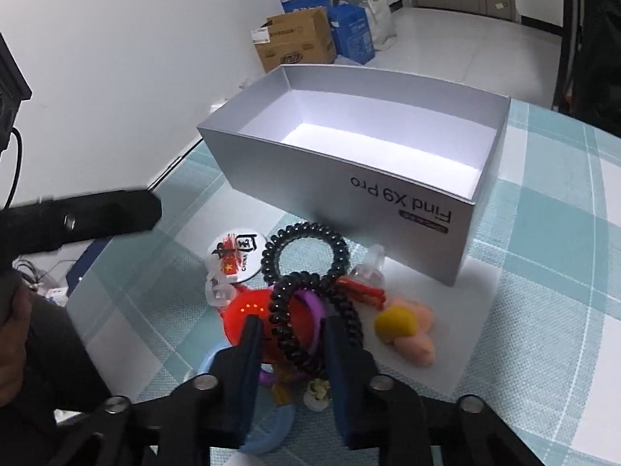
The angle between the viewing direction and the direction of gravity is 40 deg.
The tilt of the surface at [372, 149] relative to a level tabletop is 2 deg.
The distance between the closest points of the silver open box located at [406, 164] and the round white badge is 0.021 m.
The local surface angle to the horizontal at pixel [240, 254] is 8 deg.
